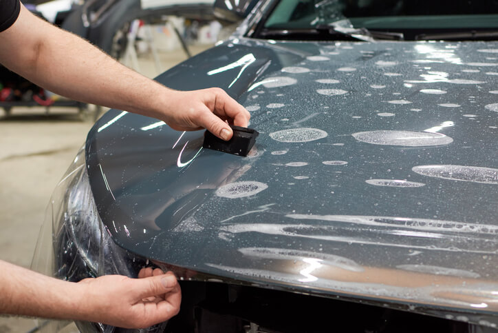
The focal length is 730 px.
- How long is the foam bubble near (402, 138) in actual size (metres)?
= 0.157
